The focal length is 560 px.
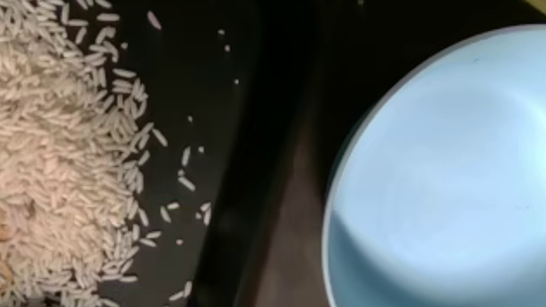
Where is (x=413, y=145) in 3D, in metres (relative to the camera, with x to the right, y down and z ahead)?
(0.051, -0.002, 0.209)

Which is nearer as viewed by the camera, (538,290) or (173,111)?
(173,111)

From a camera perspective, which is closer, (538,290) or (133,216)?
(133,216)

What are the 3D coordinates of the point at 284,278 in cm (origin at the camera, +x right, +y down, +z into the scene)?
(0.4, 4.7, 20.8)

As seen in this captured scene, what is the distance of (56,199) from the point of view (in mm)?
186

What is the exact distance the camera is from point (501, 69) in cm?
19.6

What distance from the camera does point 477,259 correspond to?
219 millimetres

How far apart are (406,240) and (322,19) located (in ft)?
0.286

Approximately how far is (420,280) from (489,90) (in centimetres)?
7.5

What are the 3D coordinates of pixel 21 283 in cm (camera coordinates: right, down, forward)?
(-9.0, 4.6, 19.2)

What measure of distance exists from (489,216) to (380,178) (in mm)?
46

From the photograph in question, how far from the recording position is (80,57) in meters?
0.187

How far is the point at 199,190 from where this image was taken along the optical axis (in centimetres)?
20.0

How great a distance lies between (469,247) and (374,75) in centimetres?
7.7

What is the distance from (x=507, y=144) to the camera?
8.42 inches

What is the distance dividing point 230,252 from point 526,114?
0.119 meters

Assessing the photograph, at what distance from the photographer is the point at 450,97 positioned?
208 mm

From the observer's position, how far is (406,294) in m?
0.216

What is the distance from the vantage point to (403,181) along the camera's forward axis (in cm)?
21.0
